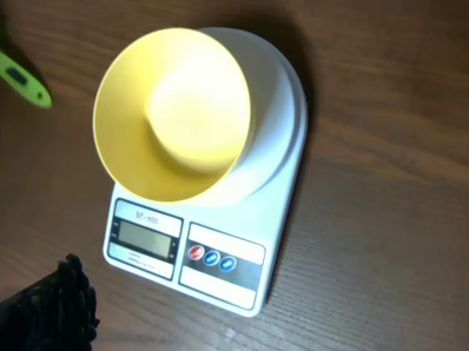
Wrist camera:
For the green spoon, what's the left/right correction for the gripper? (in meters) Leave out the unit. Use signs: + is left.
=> 0.27
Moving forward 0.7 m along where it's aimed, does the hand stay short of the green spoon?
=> No
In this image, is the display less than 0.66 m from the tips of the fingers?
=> Yes
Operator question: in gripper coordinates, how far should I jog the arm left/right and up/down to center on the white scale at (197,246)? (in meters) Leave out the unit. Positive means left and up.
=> (0.06, -0.13)
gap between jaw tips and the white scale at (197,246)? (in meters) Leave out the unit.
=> 0.23
